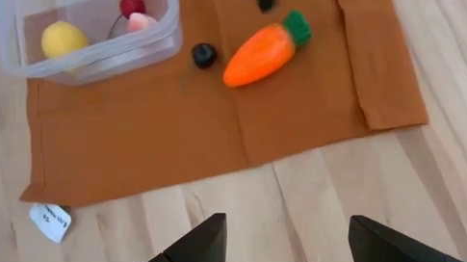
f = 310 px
Prompt: Does the carrot measure over 8.2 centimetres across? Answer yes or no.
Response: No.

Prompt: When the carrot is moved to the yellow lemon, does it go right or left in the photo?
Response: Left.

Prompt: I'm trying to figure out the layout here. Is the white tag on the left or the right of the carrot in the photo?
Response: Left.

Prompt: In this photo, which way must the white tag travel vertically to reach the carrot: up or down?
Response: Up.

Prompt: in the photo, does the white tag have to go down or up to get to the yellow lemon?
Response: Up.

